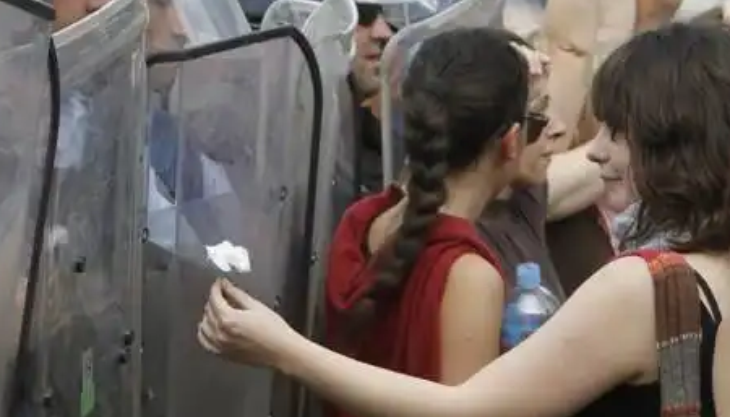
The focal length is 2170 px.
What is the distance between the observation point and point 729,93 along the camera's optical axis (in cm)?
319

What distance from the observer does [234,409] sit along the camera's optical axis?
4.13 metres

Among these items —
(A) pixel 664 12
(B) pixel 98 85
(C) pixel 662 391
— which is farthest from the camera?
(A) pixel 664 12

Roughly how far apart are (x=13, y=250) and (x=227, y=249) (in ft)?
2.63

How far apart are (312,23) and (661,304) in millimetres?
1755

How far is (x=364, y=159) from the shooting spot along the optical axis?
5028 mm

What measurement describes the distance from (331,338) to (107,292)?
0.55 m

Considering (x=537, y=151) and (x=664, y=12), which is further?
(x=664, y=12)

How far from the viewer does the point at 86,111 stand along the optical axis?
3556 millimetres

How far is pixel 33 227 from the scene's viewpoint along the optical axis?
3.32 metres

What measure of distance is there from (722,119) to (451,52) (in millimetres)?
923

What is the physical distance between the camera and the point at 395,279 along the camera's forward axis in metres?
3.81

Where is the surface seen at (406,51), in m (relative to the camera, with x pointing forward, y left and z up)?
(4.67, -0.09, 0.34)

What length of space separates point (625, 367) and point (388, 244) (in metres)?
0.99

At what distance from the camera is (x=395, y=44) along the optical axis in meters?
4.71

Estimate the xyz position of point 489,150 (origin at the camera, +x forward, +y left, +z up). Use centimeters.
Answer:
(400, -23, 11)

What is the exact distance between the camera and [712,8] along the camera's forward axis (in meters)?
6.82

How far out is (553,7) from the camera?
5291 millimetres

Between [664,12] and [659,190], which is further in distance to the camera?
[664,12]

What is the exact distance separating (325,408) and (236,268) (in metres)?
0.31

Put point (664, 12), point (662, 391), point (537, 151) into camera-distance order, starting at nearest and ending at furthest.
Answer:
point (662, 391) → point (537, 151) → point (664, 12)

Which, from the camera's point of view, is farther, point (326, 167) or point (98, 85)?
point (326, 167)

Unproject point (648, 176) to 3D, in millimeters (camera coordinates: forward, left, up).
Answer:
(3174, -410, 47)
